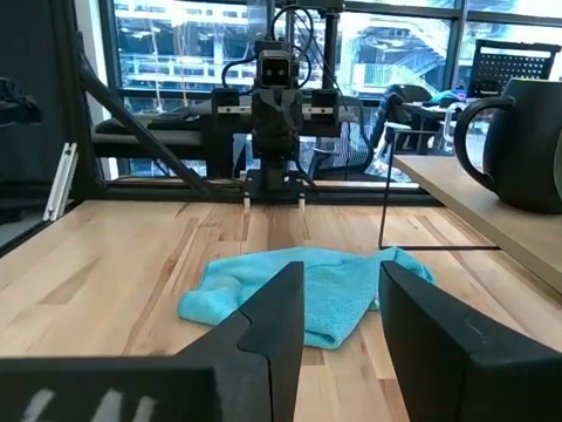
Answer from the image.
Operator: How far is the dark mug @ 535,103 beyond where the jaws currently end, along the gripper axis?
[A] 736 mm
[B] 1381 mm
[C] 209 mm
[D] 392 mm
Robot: C
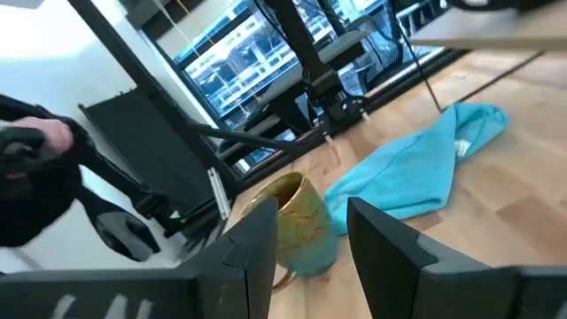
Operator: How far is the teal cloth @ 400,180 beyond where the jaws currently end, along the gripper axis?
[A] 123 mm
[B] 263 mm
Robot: B
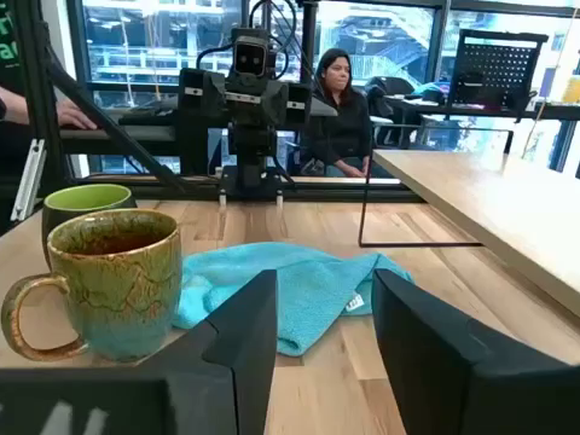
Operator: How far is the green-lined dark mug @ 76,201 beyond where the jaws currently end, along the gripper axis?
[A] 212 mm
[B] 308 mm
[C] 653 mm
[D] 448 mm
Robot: B
